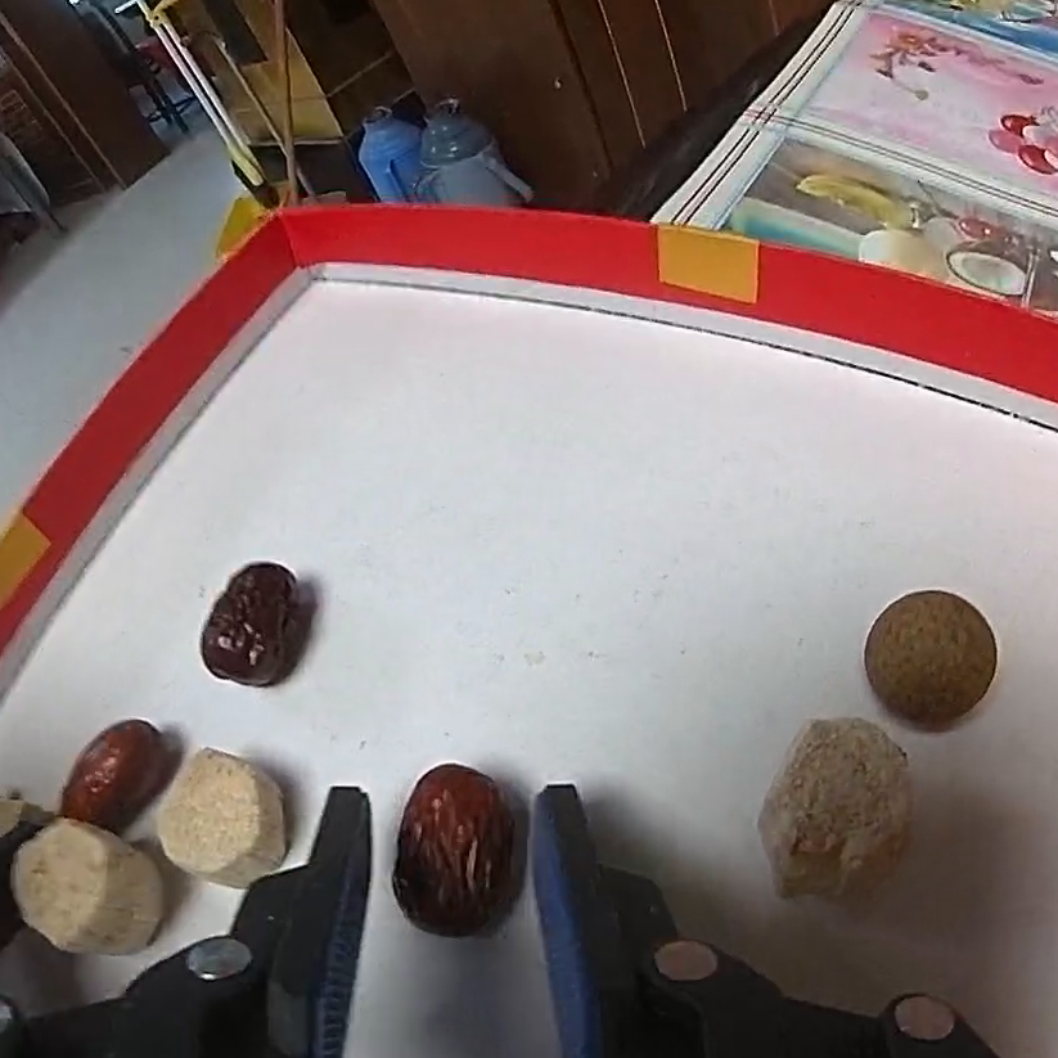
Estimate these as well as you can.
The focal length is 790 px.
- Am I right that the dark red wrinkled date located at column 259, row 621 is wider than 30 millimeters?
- No.
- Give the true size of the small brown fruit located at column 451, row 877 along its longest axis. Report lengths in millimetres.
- 28 millimeters.
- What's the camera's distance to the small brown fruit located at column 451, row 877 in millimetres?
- 118 millimeters.
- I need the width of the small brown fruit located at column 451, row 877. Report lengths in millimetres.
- 18 millimeters.
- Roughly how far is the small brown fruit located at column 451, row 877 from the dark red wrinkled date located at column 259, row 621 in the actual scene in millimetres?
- 67 millimeters.
